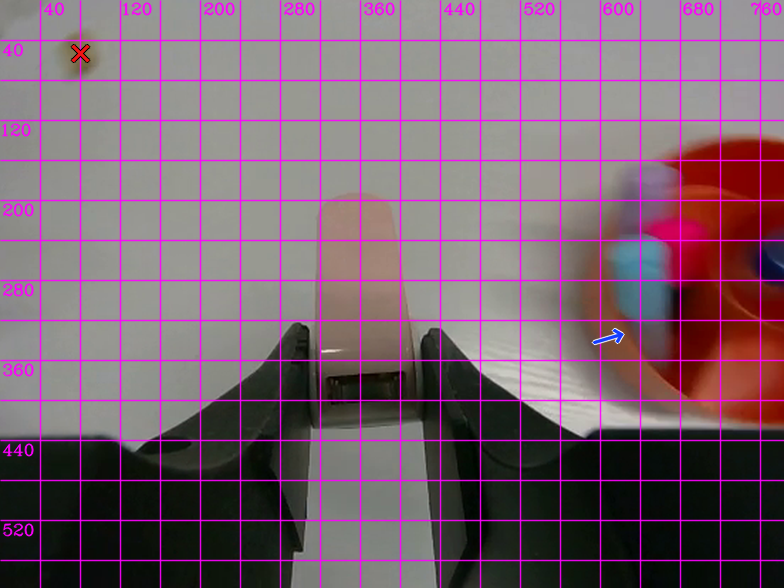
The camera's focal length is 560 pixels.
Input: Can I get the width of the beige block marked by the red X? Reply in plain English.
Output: From the image, the width of the beige block marked by the red X is estimated at 3.1 centimeters.
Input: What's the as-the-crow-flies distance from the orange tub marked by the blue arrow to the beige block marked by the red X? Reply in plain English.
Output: Measured in 3D, the distance from the orange tub marked by the blue arrow to the beige block marked by the red X is 48.0 centimeters.
